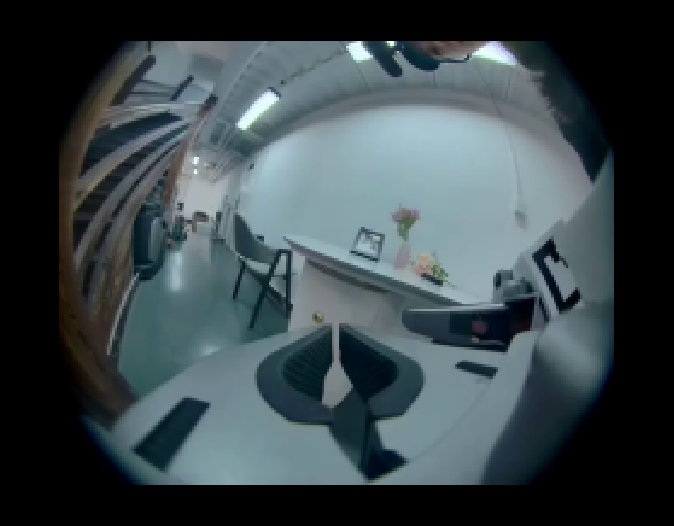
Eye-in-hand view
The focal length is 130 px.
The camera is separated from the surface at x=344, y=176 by 40 inches.
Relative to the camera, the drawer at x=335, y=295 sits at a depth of 13 inches.
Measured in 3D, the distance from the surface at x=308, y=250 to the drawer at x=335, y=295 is 6 inches.
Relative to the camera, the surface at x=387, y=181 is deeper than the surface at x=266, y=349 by 30 inches.
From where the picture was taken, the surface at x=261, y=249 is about 31 inches away.
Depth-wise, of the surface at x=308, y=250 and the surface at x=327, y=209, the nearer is the surface at x=308, y=250.
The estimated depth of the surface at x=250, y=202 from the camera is 80 inches.
